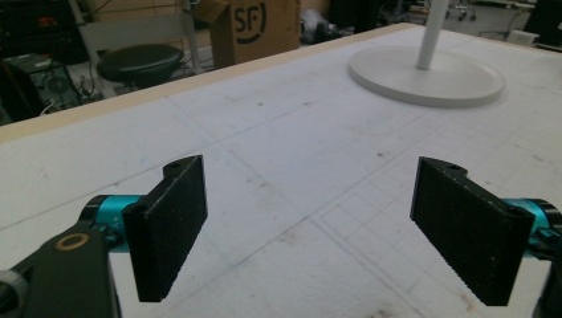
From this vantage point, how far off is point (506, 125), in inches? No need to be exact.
That's 13 in.
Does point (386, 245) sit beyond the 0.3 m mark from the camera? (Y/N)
N.
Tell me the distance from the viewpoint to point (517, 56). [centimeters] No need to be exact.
53 cm or so.
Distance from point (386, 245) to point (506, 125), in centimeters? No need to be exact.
The distance is about 25 cm.
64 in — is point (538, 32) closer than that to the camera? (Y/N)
N.
